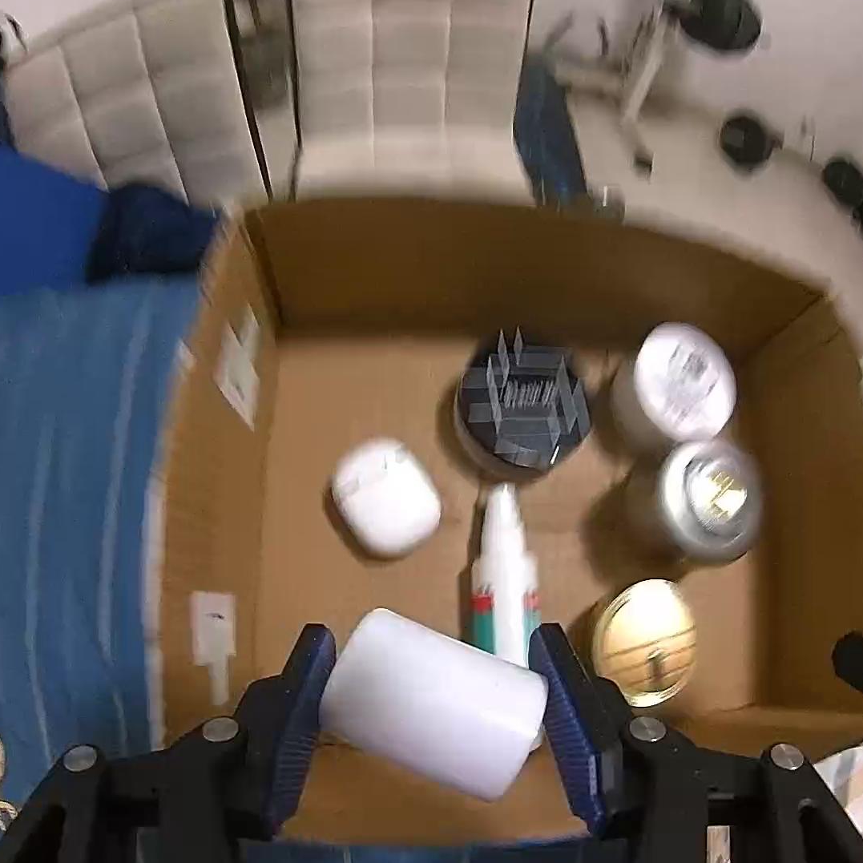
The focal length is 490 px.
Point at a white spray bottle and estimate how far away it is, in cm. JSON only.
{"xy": [501, 579], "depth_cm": 23.3}
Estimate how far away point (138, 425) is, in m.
0.263
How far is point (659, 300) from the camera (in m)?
0.263
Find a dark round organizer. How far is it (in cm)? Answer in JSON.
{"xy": [523, 411], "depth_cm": 25.6}
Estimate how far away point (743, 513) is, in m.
0.212
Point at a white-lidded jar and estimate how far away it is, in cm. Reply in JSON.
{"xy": [675, 383], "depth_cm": 24.5}
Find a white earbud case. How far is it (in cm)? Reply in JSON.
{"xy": [385, 497], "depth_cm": 24.8}
